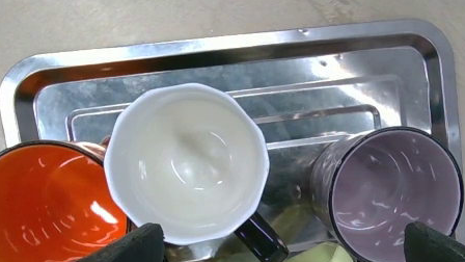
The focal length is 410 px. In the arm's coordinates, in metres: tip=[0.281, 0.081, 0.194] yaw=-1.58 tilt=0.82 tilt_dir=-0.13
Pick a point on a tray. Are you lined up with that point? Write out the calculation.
Tray: pixel (228, 47)
Spot straight below the gripper: (256, 188)
Error right in the image ≈ -0.020 m
Error up in the image ≈ 0.109 m
Image right, in the arm's axes = (cos(yaw), sin(yaw)) = (cos(-1.58), sin(-1.58)) = (-0.009, -1.000)
Image up, in the arm's axes = (-sin(yaw), cos(yaw)) = (1.000, -0.009)
Move = error right × image right + error up × image up = -0.020 × (-0.009, -1.000) + 0.109 × (1.000, -0.009) = (0.109, 0.019) m
Target = tip + move = (0.281, 0.081) + (0.109, 0.019) = (0.390, 0.100) m
Length of the move = √(0.109² + 0.019²) = 0.111 m
Lined up (within 0.02 m)? 0.111 ≥ 0.02, so no
